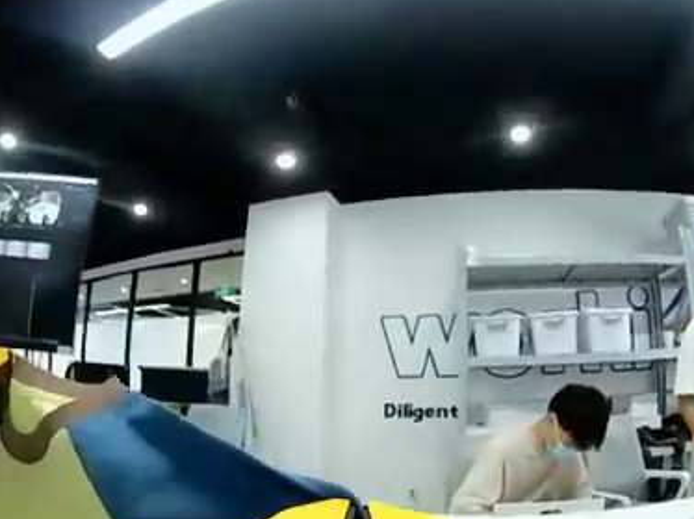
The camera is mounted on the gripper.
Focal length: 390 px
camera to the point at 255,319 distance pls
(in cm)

284.9 cm.

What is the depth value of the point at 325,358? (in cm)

265.0 cm.

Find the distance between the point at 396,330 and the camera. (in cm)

280.5 cm.

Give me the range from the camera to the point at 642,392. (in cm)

204.9 cm.

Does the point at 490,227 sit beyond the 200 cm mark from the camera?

Yep.

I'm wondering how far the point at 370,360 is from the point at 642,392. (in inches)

80.6 in.

